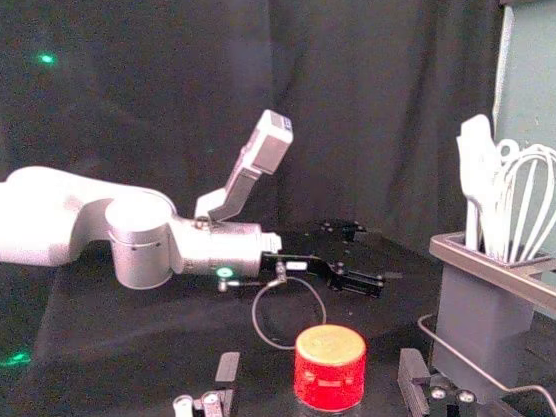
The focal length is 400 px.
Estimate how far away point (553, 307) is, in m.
0.236
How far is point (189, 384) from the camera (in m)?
0.384
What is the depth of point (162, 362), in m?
0.415
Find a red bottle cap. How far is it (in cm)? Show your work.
Location: (330, 367)
Endpoints: (329, 412), (331, 324)
Size in the image = √((331 − 329)² + (412 − 324)²) = 88 px
Actual size ≈ 3.6 cm
Distance from the camera = focal length × actual size ÷ size in the image = 400 × 3.6 ÷ 88 = 16.4 cm
